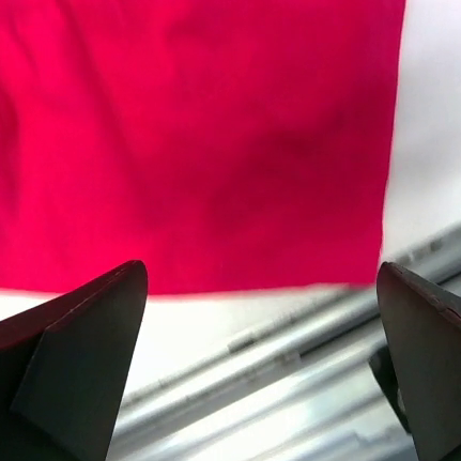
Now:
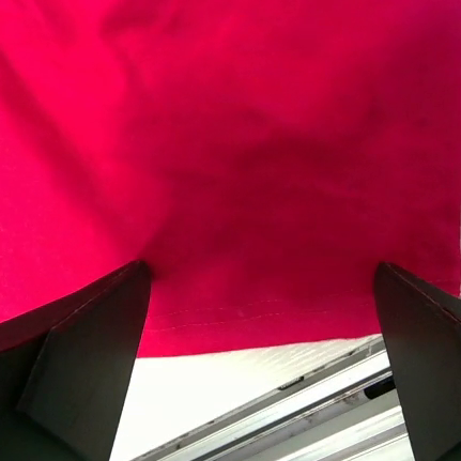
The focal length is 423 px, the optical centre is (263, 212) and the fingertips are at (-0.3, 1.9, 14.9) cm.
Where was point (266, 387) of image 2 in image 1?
[223, 341]
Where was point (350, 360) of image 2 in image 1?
[292, 329]
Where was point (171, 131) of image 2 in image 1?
[198, 115]
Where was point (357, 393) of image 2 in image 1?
[295, 358]
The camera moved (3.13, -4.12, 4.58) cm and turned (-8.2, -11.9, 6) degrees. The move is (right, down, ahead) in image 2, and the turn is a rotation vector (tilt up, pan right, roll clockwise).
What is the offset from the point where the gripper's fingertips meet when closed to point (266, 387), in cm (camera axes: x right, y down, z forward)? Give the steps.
Match in image 1: (223, 341)
Lens distortion: small
Corrected for the turn = (223, 341) rotated by (8.2, 11.9, -6) degrees = (321, 276)
Parallax in y = 276 − 387 = -111 px
Pixels from centre = 276 − 212 = 64 px
Depth = (focal length × move down − pixels from centre × move ahead) ÷ parallax = (423 × (-4.12) − 64 × 4.58) ÷ (-111) = (-1742.76 − 293.12) ÷ (-111) = -2035.88 ÷ (-111) = 18.3 cm
Right of the camera = (x − centre x) × depth ÷ focal length = (266 − 263) × 18.3 ÷ 423 = 0.1 cm
Down from the camera = (y − centre y) × depth ÷ focal length = (387 − 212) × 18.3 ÷ 423 = 7.6 cm
From the fingertips = (right, down, depth) − fingertips = (0.1, 7.6, 18.3) − (-0.3, 1.9, 14.9) = (0.4, 5.7, 3.4) cm
Between the fingers? no
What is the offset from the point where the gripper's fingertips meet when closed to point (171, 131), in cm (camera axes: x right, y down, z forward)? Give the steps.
Match in image 1: (198, 115)
Lens distortion: small
Corrected for the turn = (198, 115) rotated by (8.2, 11.9, -6) degrees = (272, 53)
Parallax in x = 272 − 171 = 101 px
Pixels from centre = 272 − 263 = 9 px
Depth = (focal length × move right − pixels from centre × move ahead) ÷ parallax = (423 × 3.13 − 9 × 4.58) ÷ 101 = (1323.99 − 41.22) ÷ 101 = 1282.77 ÷ 101 = 12.7 cm
Right of the camera = (x − centre x) × depth ÷ focal length = (171 − 263) × 12.7 ÷ 423 = -2.8 cm
Down from the camera = (y − centre y) × depth ÷ focal length = (131 − 212) × 12.7 ÷ 423 = -2.4 cm
From the fingertips = (right, down, depth) − fingertips = (-2.8, -2.4, 12.7) − (-0.3, 1.9, 14.9) = (-2.5, -4.3, -2.2) cm
Between the fingers? no
